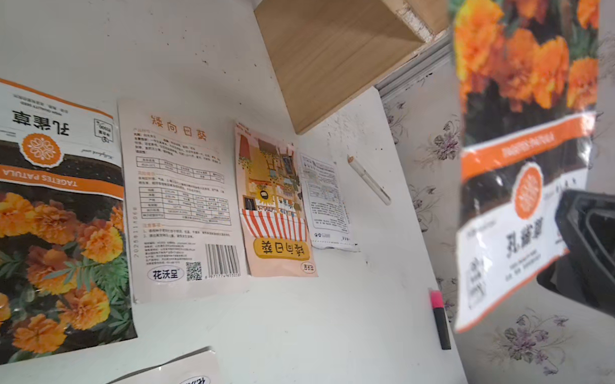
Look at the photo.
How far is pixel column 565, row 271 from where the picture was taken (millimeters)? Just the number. 194
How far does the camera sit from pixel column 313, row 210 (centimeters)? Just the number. 46.8
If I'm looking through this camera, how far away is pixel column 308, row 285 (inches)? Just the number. 15.9
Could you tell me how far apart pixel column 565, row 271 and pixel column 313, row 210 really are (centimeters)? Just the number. 30.9
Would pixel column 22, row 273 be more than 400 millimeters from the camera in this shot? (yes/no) no
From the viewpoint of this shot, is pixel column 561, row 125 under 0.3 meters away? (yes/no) yes
